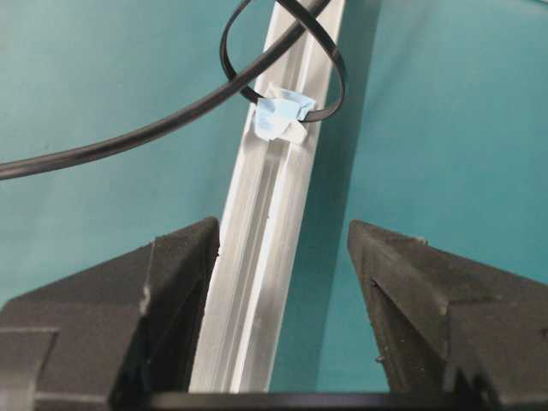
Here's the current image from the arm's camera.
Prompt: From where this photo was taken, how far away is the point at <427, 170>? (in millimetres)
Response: Approximately 252 mm.

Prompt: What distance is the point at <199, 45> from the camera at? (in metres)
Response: The camera is 0.258 m from the point at <199, 45>.

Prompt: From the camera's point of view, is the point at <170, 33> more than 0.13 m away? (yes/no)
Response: yes

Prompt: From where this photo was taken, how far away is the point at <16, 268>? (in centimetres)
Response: About 21.5 cm from the camera.

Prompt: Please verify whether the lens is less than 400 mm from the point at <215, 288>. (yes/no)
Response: yes

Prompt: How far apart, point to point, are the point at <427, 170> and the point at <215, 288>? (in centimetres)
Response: Roughly 11.1 cm in a straight line.

